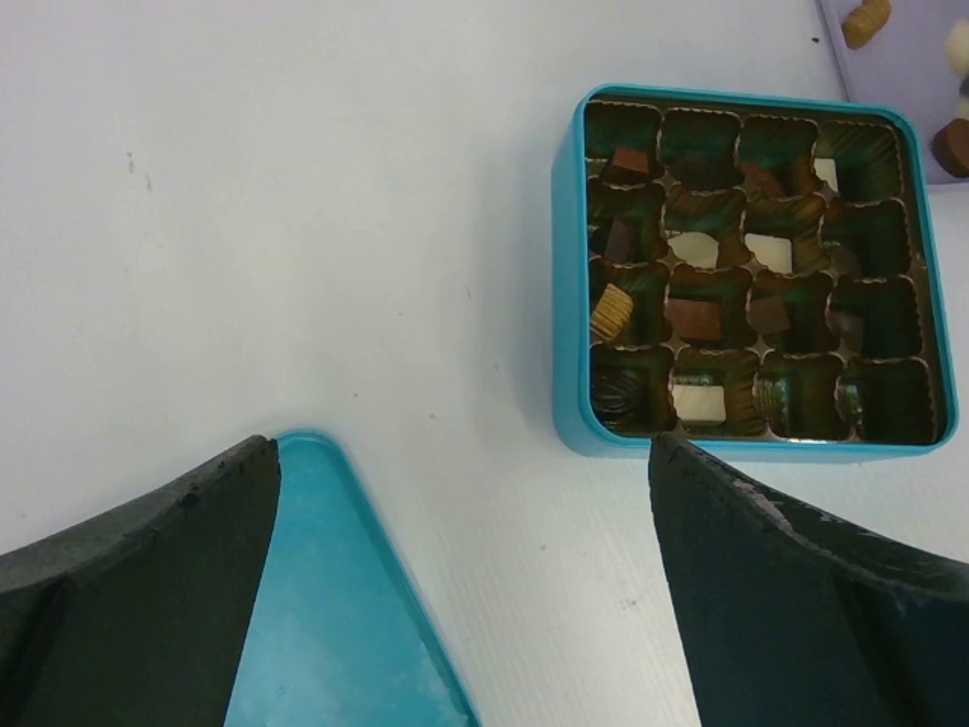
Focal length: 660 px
Query: Which side edge of the frame is the lilac plastic tray at (900,76) closest to: left or right?
Result: right
Query: Splitting the photo down the middle, which half would be safe to throw away if the part of the lilac plastic tray at (900,76) is needed, left or right?
Result: left
